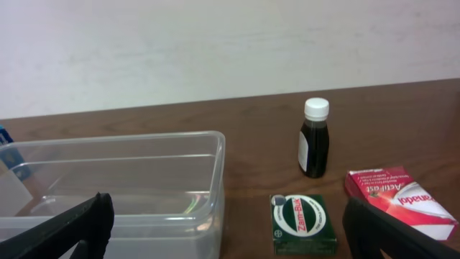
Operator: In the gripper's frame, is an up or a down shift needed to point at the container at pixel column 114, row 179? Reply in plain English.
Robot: For pointing at the container at pixel column 114, row 179, the required vertical shift in the end effector's frame is down.
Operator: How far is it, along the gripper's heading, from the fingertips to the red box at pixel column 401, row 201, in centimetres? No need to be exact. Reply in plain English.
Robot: The remaining forward travel before the fingers are even with the red box at pixel column 401, row 201 is 12 centimetres.
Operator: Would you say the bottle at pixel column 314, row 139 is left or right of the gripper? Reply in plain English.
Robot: To bring the tool in line with the bottle at pixel column 314, row 139, nudge it right.
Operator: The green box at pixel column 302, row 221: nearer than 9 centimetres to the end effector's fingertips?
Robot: no
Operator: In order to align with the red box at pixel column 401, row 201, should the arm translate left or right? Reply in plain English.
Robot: To grasp the red box at pixel column 401, row 201, the jaws have to slide right.
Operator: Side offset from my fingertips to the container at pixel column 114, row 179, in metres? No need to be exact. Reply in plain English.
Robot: The horizontal offset in the image from the tool tip to the container at pixel column 114, row 179 is 0.17 metres to the left.
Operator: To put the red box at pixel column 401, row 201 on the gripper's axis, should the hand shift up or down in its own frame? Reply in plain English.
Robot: For pointing at the red box at pixel column 401, row 201, the required vertical shift in the gripper's own frame is down.
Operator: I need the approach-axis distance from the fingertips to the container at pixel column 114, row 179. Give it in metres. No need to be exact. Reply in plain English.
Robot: The gripper's remaining advance to be level with the container at pixel column 114, row 179 is 0.20 metres.
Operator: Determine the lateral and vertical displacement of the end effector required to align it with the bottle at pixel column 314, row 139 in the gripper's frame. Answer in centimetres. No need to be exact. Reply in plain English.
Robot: Aligning the claw with the bottle at pixel column 314, row 139 in the tool frame takes 11 centimetres to the right and 7 centimetres down.
